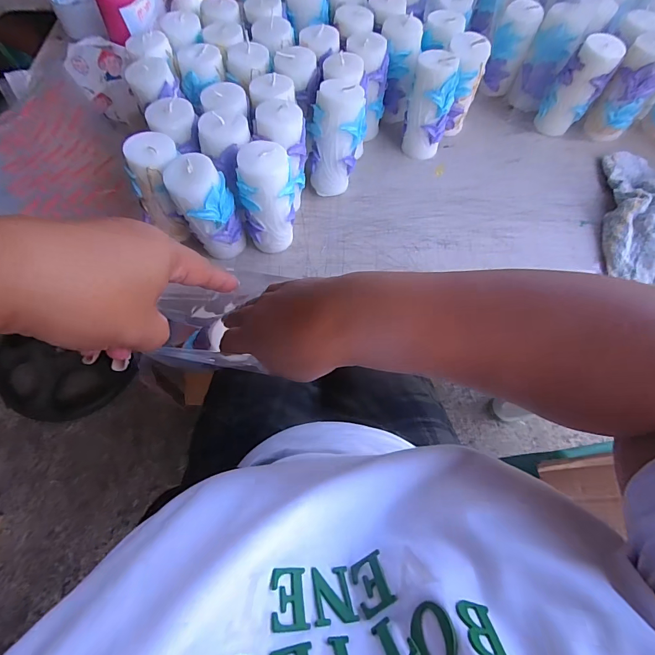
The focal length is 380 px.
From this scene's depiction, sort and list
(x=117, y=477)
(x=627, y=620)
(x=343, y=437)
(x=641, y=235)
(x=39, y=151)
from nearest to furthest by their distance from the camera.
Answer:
(x=627, y=620) < (x=343, y=437) < (x=641, y=235) < (x=39, y=151) < (x=117, y=477)

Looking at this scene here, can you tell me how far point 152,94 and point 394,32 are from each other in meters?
0.285

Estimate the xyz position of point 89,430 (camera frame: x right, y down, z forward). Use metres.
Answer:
(-0.656, 0.283, 1.050)

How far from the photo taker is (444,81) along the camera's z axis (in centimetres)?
42.4

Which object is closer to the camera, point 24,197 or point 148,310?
point 148,310

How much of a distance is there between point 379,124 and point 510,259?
0.256 meters

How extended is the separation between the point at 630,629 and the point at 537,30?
0.622m

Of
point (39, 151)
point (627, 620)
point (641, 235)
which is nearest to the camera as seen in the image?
point (627, 620)

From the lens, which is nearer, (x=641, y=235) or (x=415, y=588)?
(x=415, y=588)

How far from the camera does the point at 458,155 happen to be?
50.6 centimetres

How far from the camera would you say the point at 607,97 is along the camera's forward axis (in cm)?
48.6

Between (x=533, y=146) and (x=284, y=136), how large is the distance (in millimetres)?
362

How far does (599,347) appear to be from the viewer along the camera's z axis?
180 millimetres

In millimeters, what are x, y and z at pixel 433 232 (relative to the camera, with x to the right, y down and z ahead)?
(125, -112, 449)

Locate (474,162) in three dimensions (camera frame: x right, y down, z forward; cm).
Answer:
(19.3, -21.5, 49.9)

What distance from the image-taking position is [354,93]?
0.391 meters

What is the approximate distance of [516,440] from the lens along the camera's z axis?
1.076 meters

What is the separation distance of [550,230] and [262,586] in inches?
18.46

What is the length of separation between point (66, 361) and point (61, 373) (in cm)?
3.7

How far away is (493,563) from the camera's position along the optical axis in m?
0.167

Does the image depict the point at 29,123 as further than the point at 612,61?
Yes

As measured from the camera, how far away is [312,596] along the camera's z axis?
167 millimetres

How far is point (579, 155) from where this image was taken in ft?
1.691
